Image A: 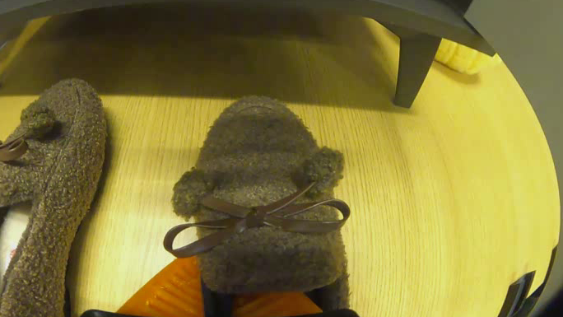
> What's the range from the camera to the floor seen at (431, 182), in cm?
The camera sees the floor seen at (431, 182) at a depth of 21.6 centimetres.
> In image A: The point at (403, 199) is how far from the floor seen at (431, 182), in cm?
Measured point to point, the floor seen at (431, 182) and the point at (403, 199) are 4.2 centimetres apart.
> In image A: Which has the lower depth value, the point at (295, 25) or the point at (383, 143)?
For the point at (295, 25) versus the point at (383, 143), closer to the camera is the point at (383, 143).
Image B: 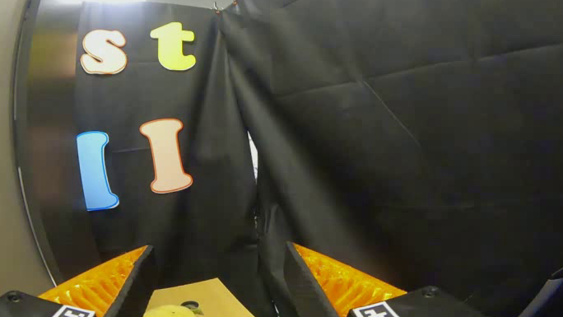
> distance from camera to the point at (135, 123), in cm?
Measured from the camera, the point at (135, 123) is 83.7 centimetres away.
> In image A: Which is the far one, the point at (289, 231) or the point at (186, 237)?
Checking the point at (289, 231) against the point at (186, 237), the farther from the camera turns out to be the point at (186, 237).
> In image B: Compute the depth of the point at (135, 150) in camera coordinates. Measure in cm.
The camera is separated from the point at (135, 150) by 83.2 centimetres.
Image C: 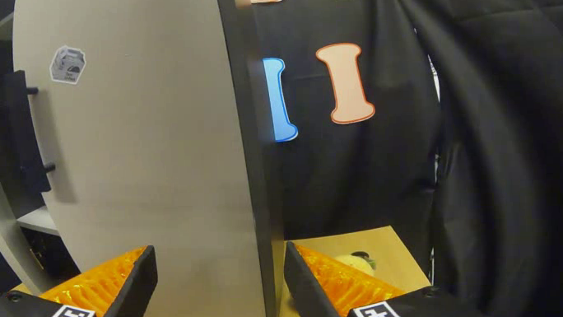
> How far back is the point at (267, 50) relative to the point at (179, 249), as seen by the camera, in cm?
With the point at (179, 249) set to zero depth, the point at (267, 50) sits at 53.8 centimetres.
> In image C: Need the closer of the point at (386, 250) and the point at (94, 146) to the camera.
For the point at (386, 250) versus the point at (94, 146), closer to the camera is the point at (94, 146).
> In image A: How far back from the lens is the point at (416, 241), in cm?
The range from the camera to the point at (416, 241) is 18.6 centimetres.
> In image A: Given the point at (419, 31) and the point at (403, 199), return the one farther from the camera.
Seen from the camera, of the point at (419, 31) and the point at (403, 199) the further one is the point at (403, 199).
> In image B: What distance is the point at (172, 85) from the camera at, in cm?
The z-distance from the camera to the point at (172, 85) is 94.5 centimetres.
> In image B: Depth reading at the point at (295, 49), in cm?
The z-distance from the camera to the point at (295, 49) is 75.5 centimetres.
